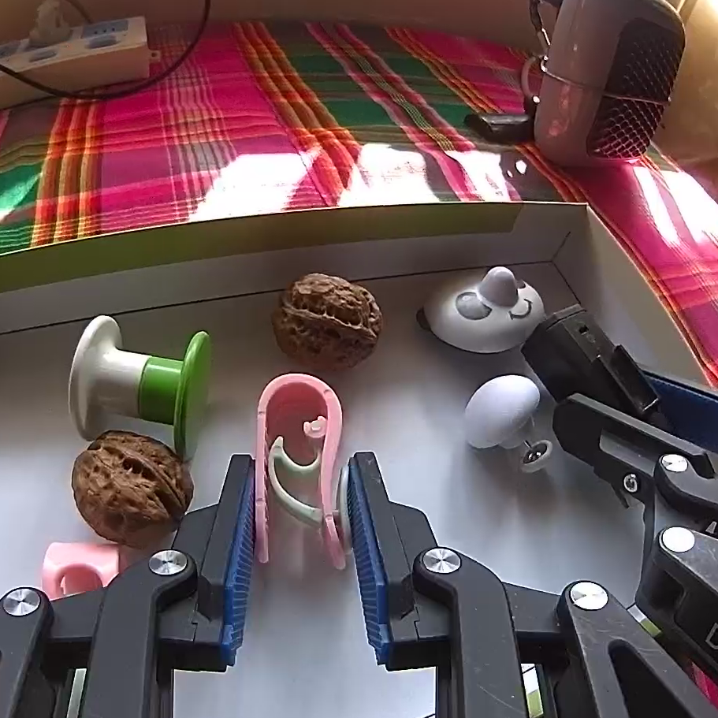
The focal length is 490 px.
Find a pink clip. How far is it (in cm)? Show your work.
Pixel: (298, 412)
Edges: (255, 472), (336, 470)
Size in the image = √((336 - 255)² + (472 - 470)²) = 81 px
Real size ≈ 1.9 cm
Distance = focal length · real size / size in the image = 490 · 1.9 / 81 = 11.5 cm
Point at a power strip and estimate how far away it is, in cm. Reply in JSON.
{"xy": [101, 53], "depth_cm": 24.3}
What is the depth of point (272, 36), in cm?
33.4
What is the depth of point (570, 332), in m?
0.135
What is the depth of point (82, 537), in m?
0.113
